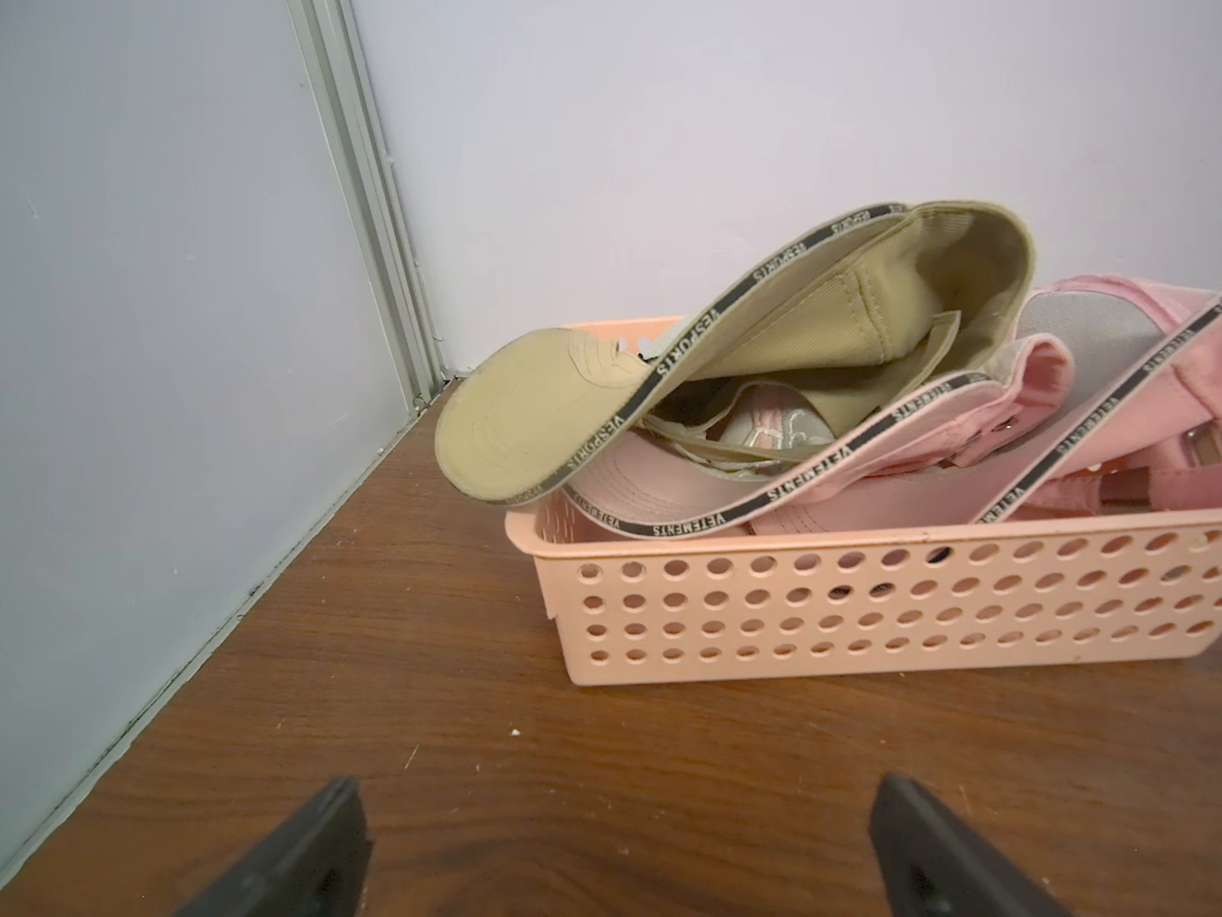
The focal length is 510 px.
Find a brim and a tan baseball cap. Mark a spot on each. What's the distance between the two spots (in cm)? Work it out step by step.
Brim: pixel (642, 491), depth ≈ 19.2 cm
Tan baseball cap: pixel (846, 297), depth ≈ 18.5 cm
Difference in the image plane ≈ 9.8 cm
Depth difference = 19.2 - 18.5 = 0.7 cm
Distance = sqrt(difference in the image plane^2 + depth difference^2) = sqrt(9.8^2 + 0.7^2) = 9.8 cm
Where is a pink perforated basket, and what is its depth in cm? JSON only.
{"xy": [1116, 587], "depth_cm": 19.5}
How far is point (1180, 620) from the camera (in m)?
0.206
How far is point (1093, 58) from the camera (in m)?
0.319
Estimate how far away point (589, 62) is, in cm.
36.9
